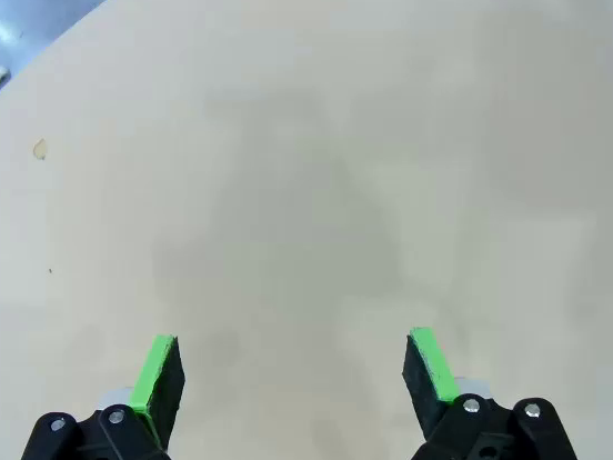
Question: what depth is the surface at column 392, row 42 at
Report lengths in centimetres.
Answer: I'd say 26.7 cm.

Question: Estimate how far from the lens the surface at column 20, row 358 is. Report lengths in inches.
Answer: Maybe 10.3 in.

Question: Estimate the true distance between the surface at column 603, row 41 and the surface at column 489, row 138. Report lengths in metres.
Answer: Straight line: 0.167 m.

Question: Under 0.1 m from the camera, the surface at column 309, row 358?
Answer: No.

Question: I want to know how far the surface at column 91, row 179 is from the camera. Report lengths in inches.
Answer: That's 10.8 in.

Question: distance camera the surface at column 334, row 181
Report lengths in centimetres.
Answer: 25.8 cm or so.

